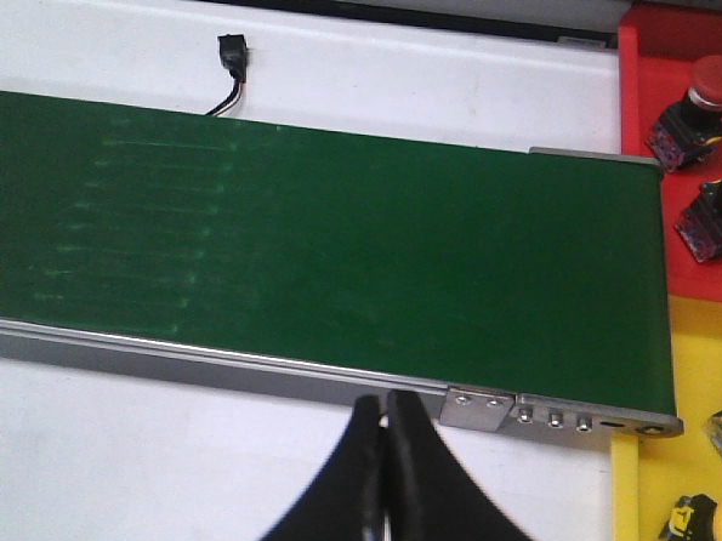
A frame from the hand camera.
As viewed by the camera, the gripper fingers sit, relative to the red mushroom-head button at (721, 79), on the left.
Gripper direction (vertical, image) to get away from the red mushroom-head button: down.
